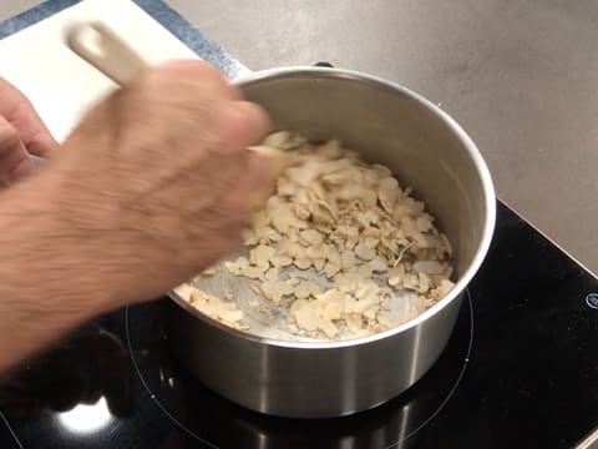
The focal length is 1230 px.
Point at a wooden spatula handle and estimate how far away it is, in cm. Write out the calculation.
Location: (105, 51)
Endpoints: (70, 28), (138, 74)
Apparent size = sqrt((138 - 70)**2 + (74 - 28)**2) = 82 px
Physical size ~ 4.5 cm
Depth = focal length * physical size / apparent size = 1230 * 4.5 / 82 = 67.5 cm
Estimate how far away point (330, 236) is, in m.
0.84
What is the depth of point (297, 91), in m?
0.82
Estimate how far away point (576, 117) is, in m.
0.93
